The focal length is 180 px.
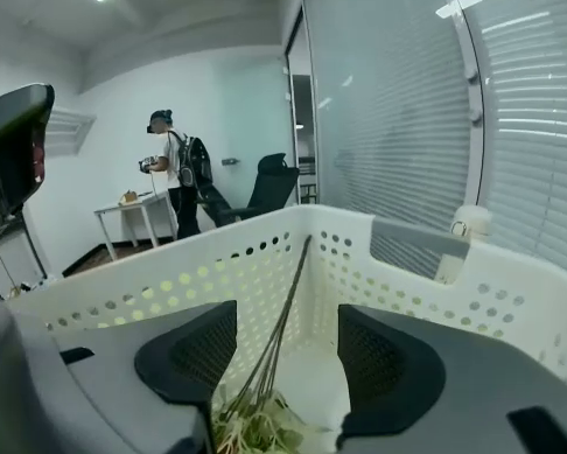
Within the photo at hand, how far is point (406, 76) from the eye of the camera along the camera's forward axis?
0.361 metres

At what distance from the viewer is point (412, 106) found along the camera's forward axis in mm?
387

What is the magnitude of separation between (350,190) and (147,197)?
201.5cm

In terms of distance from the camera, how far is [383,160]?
586mm

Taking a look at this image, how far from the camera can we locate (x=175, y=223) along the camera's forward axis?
2244 mm

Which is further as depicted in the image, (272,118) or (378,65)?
(272,118)

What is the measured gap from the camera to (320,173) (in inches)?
49.79

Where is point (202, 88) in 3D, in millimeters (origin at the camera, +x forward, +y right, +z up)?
(1623, -970, 1633)

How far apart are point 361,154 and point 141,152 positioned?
98.13 inches

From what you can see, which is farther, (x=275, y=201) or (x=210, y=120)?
(x=210, y=120)

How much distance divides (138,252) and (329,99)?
9.002ft

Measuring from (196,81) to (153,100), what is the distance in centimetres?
60.4

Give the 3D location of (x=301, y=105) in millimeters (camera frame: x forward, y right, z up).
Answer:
(1912, 227, 1518)

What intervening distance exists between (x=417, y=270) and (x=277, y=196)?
3.316 ft

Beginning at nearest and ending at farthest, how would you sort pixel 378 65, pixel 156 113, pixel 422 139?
pixel 422 139, pixel 378 65, pixel 156 113

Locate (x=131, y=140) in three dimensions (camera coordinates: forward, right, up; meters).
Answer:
(1.692, -1.973, 1.084)

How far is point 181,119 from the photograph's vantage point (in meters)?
1.723

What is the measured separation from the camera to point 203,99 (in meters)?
1.678

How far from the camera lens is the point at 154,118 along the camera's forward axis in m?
1.097

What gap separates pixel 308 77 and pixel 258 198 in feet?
5.720

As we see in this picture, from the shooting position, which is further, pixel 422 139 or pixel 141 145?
pixel 141 145

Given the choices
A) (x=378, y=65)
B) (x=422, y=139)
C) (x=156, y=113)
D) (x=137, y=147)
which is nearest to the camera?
(x=422, y=139)

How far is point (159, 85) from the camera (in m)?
1.510
